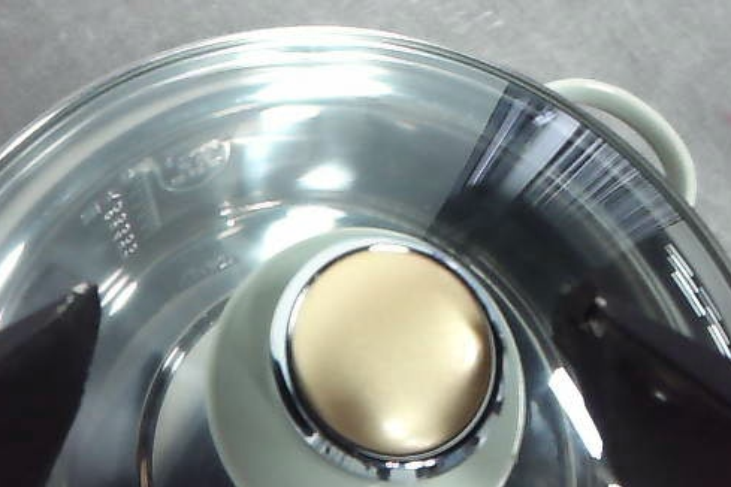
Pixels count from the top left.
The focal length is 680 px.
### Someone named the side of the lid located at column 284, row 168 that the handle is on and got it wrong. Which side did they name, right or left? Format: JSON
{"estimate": "left"}

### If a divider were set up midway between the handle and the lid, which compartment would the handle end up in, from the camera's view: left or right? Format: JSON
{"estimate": "right"}

